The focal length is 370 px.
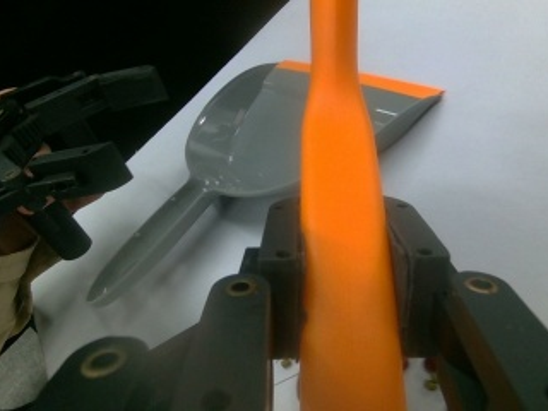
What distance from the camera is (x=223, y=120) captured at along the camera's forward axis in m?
0.334

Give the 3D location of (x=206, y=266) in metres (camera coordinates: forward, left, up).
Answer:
(0.262, 0.046, -0.042)

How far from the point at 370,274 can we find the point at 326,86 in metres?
0.047

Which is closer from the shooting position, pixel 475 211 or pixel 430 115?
pixel 475 211

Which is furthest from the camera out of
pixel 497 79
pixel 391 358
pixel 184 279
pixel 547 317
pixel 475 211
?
pixel 184 279

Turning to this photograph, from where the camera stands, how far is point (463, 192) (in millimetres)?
193

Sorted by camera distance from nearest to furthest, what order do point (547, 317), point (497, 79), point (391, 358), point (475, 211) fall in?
point (391, 358) → point (547, 317) → point (475, 211) → point (497, 79)

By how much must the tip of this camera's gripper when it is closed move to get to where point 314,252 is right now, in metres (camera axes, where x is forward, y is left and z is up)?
(-0.028, 0.009, -0.002)

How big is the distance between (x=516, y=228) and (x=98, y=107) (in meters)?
0.251

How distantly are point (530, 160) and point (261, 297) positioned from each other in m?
0.182

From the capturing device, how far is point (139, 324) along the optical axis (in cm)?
26.2

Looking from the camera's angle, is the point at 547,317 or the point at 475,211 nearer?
the point at 547,317

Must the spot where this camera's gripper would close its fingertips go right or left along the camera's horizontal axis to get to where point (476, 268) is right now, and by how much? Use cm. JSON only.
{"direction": "right", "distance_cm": 7.8}

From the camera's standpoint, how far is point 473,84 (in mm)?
230

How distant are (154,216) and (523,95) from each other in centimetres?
24.3

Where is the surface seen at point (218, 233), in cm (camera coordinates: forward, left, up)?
(27.4, 4.0, -2.1)

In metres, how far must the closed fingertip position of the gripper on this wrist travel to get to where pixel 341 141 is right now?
0.032

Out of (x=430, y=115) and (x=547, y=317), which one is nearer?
(x=547, y=317)

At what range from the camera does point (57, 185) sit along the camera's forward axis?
180mm

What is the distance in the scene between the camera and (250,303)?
6.6cm

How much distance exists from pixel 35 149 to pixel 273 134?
0.162 metres

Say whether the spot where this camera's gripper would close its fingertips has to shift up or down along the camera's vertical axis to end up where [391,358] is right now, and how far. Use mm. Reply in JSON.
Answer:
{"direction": "down", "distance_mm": 23}

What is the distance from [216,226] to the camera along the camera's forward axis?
0.920 ft

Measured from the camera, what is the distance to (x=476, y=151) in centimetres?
20.2

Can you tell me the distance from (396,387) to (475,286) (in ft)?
0.084

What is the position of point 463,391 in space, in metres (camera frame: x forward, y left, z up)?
(0.060, -0.032, -0.032)

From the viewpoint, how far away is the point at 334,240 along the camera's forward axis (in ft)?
0.273
